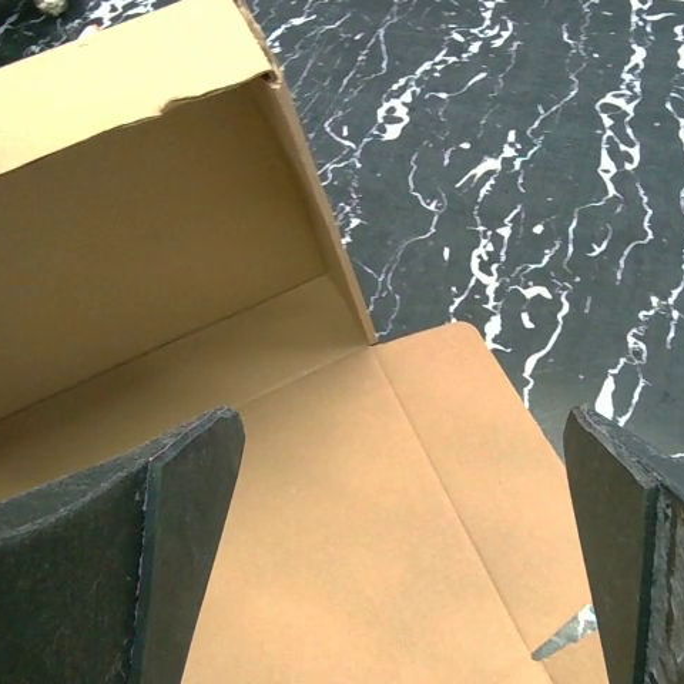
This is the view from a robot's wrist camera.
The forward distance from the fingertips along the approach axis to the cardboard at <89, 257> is 0.13 m.
